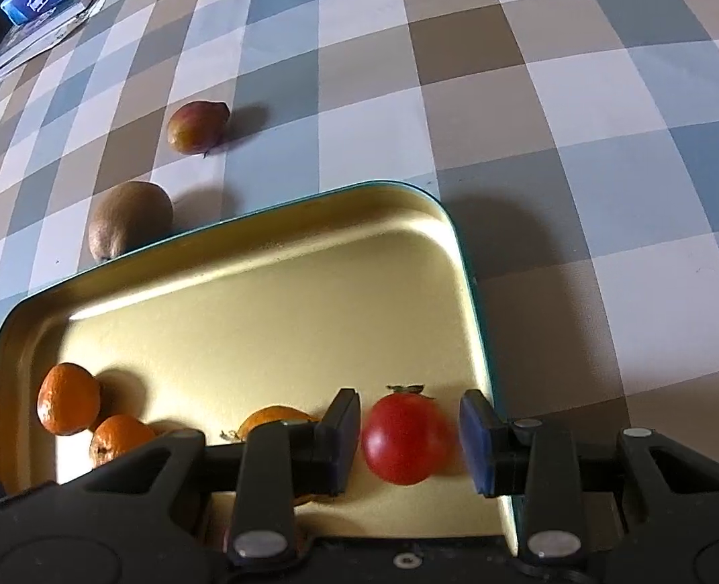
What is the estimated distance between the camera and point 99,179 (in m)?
0.35

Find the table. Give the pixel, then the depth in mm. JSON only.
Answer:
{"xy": [599, 74], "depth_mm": 245}

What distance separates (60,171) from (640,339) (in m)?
0.46

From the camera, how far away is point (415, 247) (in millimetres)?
240

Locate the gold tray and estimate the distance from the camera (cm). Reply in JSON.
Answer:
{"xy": [264, 248], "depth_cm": 26.0}

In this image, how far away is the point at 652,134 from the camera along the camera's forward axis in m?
0.22

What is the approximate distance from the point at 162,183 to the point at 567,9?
0.30 m

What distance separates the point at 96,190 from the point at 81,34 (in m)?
0.32

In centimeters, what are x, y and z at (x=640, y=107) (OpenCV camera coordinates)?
(15.2, -10.1, 23.0)

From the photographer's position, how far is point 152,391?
26.2cm

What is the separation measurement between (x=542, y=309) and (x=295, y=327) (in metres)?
0.12

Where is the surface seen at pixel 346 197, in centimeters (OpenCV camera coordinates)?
(-0.6, -4.4, 23.0)

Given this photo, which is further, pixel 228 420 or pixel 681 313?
pixel 228 420

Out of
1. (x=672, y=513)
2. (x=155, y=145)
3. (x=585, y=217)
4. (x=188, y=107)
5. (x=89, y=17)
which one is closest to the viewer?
(x=672, y=513)

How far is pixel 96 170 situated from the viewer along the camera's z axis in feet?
1.18

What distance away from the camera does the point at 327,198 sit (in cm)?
23.0

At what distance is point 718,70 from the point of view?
0.724ft

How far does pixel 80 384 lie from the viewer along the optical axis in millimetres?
251

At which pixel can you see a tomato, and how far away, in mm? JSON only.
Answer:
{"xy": [408, 440], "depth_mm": 182}

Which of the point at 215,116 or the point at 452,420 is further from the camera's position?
the point at 215,116
